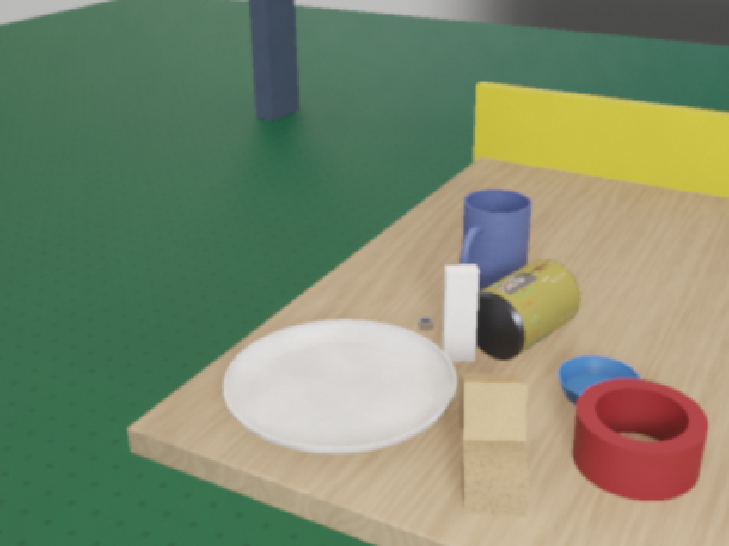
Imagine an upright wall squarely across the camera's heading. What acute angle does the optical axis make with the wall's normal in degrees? 27 degrees
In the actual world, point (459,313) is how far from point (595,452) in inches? 8.3 inches
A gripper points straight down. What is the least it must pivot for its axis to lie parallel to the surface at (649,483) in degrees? 0 degrees
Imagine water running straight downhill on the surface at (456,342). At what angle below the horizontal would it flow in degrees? 90 degrees
